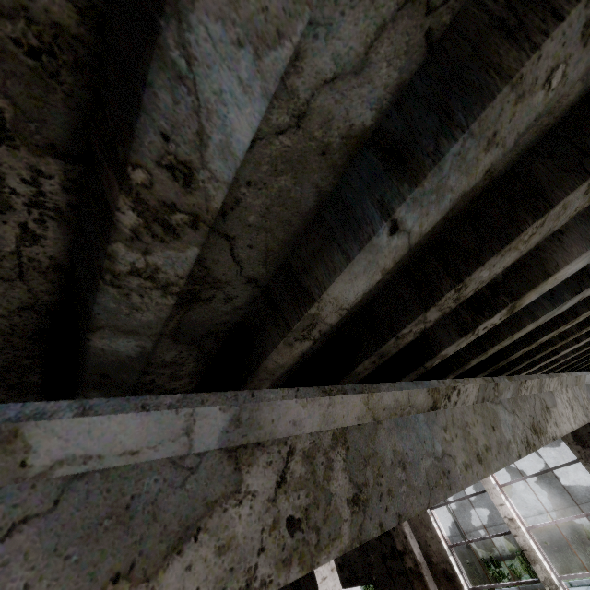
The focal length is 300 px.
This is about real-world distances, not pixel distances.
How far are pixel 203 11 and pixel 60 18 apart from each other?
0.25 m

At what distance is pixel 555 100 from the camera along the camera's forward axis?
58 cm

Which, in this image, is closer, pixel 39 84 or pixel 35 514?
pixel 39 84

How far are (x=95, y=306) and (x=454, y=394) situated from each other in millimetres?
1461

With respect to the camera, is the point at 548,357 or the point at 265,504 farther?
the point at 548,357

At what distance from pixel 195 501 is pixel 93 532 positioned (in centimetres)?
18

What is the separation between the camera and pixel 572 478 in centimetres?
1256

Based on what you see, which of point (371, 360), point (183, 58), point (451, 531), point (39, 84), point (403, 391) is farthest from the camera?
point (451, 531)

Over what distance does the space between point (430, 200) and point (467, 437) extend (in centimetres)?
123

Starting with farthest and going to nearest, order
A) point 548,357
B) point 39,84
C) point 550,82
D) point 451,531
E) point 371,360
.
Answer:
point 451,531 > point 548,357 > point 371,360 > point 550,82 > point 39,84

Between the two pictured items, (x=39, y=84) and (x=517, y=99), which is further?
(x=517, y=99)

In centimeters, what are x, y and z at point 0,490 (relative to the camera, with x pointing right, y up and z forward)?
(-48, -32, 48)

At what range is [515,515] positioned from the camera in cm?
618

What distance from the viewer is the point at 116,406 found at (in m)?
0.58

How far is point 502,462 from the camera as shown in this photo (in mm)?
1499

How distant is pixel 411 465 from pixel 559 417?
1.98 m

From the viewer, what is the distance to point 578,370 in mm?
4535

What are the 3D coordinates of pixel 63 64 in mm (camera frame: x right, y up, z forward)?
(-354, 353, 451)

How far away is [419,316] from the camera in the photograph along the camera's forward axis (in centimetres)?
116

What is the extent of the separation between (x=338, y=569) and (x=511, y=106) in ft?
41.7

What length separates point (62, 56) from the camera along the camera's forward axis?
44 cm

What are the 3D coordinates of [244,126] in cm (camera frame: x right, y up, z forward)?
(-8, 25, 44)

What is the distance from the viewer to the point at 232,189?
2.27 feet
